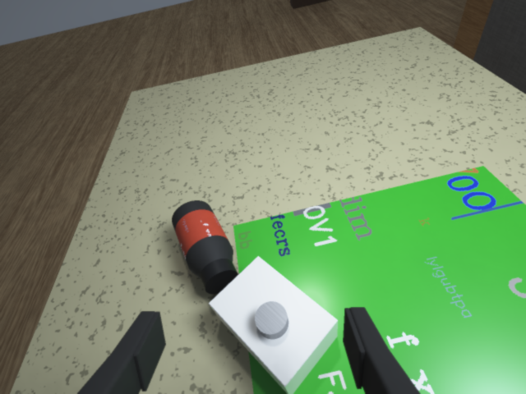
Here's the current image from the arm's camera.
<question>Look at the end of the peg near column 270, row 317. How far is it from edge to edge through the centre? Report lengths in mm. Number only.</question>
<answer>22</answer>
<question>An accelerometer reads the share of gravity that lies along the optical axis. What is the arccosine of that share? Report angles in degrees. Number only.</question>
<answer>44</answer>
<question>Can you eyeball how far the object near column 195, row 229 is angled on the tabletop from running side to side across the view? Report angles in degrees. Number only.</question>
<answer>63</answer>
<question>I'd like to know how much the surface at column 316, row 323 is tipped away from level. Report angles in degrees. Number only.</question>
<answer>0</answer>
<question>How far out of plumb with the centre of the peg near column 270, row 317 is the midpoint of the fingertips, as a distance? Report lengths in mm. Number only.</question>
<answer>29</answer>
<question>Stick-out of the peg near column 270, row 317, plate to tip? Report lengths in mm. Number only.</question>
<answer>10</answer>
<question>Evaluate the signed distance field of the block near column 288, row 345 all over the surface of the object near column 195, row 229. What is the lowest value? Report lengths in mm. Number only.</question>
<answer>8</answer>
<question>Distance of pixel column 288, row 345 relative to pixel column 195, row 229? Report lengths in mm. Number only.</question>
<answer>126</answer>
